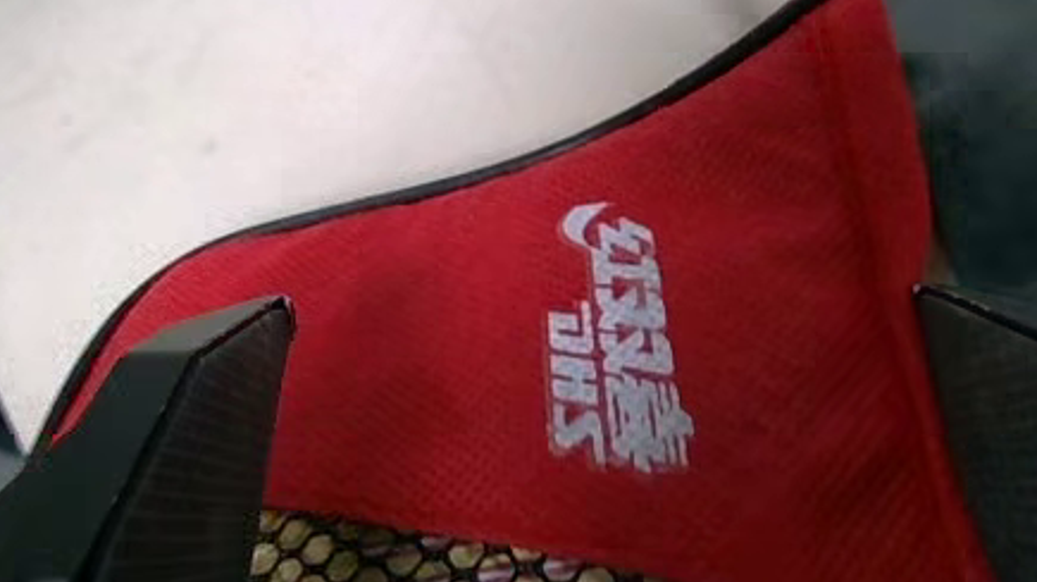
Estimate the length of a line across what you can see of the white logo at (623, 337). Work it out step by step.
Real span ~ 1.4 cm
Opposite edges: (549, 337), (666, 337)
Span in pixels = 666 - 549 = 117 px
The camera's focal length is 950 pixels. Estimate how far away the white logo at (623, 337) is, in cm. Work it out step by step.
Depth = focal length * real span / span in pixels = 950 * 1.4 / 117 = 11.4 cm
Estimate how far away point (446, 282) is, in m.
0.130
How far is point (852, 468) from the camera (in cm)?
10.2
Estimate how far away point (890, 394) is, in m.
0.103
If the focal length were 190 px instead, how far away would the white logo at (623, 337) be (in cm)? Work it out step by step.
Depth = focal length * real span / span in pixels = 190 * 1.4 / 117 = 2.3 cm
